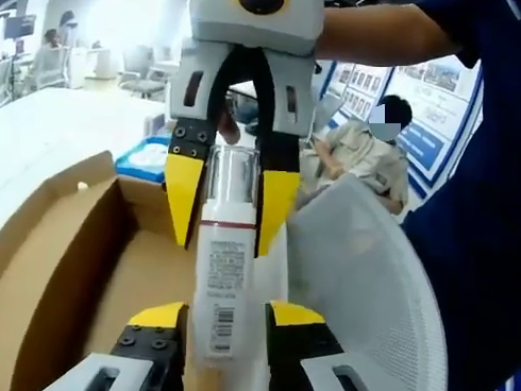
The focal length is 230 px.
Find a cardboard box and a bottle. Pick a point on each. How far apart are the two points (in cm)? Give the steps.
Cardboard box: pixel (87, 255), depth ≈ 20.8 cm
Bottle: pixel (224, 303), depth ≈ 9.9 cm
Difference in the image plane ≈ 15.3 cm
Depth difference = 20.8 - 9.9 = 10.9 cm
Distance = sqrt(difference in the image plane^2 + depth difference^2) = sqrt(15.3^2 + 10.9^2) = 18.8 cm
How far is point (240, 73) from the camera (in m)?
0.137
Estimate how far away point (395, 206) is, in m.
0.925
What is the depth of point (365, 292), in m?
0.236
